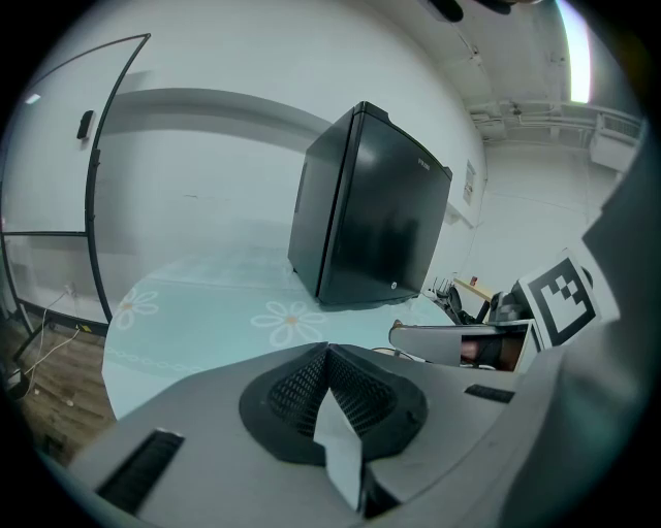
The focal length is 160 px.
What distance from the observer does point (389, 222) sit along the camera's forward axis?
34.6 centimetres

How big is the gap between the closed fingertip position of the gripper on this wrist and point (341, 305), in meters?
0.30

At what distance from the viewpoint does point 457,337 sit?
0.10 m

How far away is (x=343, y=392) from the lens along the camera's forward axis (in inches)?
3.23

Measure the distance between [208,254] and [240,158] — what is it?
1.706 ft

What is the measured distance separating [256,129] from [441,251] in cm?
223.8

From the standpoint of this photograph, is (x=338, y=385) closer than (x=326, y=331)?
Yes

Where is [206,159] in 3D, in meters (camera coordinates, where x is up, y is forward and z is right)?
(0.513, 0.548, -0.603)

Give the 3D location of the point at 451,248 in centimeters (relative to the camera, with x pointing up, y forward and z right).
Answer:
(23.8, 187.6, 171.7)

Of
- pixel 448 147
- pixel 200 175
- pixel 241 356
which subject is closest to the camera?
pixel 241 356

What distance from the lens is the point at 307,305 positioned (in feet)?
1.24

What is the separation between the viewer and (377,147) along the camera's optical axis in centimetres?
27.1

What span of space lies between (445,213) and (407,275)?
1757 mm

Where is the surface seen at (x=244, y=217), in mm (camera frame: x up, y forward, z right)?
(248, 729, -446)

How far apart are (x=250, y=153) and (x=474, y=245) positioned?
3.08m

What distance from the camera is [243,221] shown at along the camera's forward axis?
0.73 meters

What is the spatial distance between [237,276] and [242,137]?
712mm

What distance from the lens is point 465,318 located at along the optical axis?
184.8 cm

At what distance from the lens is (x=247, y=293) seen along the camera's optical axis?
1.198ft

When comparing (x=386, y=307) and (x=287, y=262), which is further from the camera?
(x=287, y=262)

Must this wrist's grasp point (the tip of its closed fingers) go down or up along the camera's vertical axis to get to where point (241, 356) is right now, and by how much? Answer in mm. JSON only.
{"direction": "down", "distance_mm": 89}

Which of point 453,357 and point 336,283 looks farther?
point 336,283

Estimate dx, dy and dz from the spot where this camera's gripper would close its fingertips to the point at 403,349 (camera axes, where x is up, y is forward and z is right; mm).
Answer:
(-29, 23, 63)

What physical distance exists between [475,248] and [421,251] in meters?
2.59

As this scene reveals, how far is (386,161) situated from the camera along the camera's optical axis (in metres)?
0.29

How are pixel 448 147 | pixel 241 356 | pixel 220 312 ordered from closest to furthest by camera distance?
1. pixel 241 356
2. pixel 220 312
3. pixel 448 147

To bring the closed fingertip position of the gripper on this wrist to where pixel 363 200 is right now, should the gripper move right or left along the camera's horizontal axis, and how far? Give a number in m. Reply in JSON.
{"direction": "right", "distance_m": 0.058}
